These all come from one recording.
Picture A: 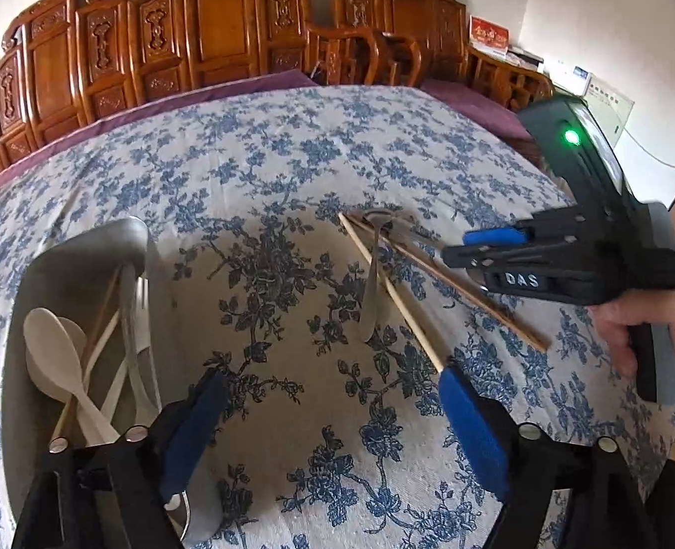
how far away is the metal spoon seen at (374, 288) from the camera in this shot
about 22.4 cm
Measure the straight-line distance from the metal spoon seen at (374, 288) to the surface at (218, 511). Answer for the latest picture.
about 17.8 cm
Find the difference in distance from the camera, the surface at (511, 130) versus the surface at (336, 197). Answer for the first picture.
about 55.9 cm
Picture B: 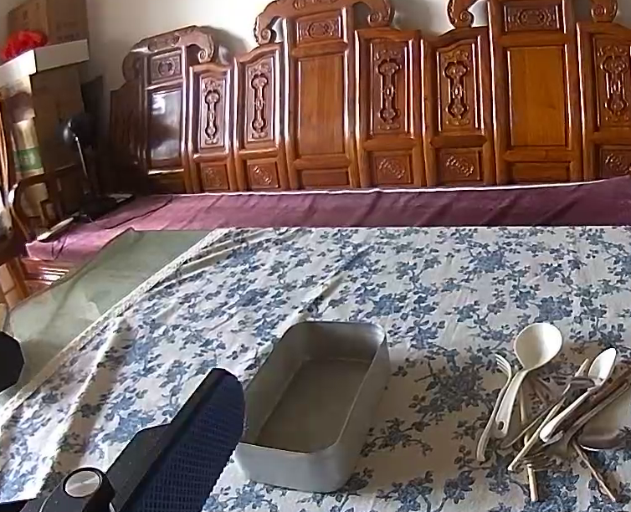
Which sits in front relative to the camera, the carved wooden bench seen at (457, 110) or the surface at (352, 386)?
the surface at (352, 386)
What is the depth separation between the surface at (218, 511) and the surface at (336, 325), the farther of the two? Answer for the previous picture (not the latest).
about 9.0 cm
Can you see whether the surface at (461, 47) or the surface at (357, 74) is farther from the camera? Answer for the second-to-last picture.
the surface at (461, 47)
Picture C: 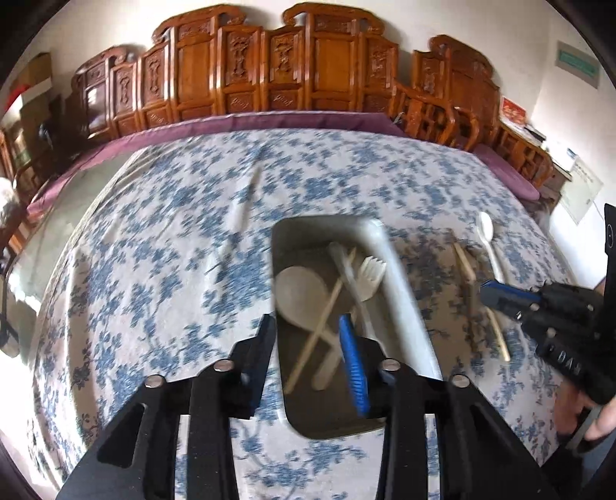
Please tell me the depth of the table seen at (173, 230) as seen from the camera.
about 30.2 cm
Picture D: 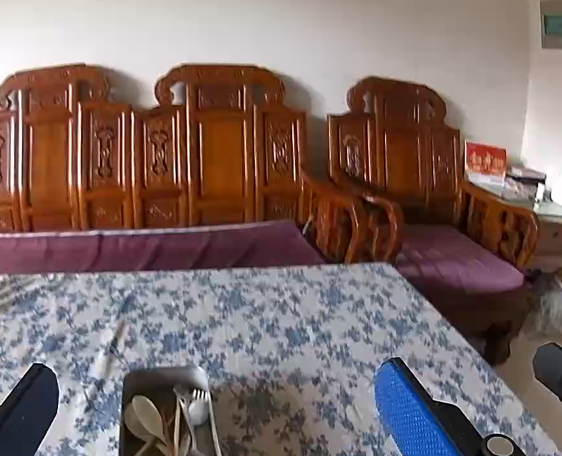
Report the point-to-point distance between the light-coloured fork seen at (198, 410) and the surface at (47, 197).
about 126.8 cm
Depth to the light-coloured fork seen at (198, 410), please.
about 50.1 cm
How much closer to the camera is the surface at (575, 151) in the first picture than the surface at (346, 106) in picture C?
91.3 cm
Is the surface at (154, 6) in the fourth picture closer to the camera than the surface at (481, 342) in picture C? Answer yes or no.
no
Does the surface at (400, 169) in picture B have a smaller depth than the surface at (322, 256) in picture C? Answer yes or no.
no
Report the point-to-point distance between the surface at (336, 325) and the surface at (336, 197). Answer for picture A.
about 14.2 cm
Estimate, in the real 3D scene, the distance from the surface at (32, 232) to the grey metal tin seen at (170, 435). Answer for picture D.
about 125.6 cm
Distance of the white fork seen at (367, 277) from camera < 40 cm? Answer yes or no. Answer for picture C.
yes
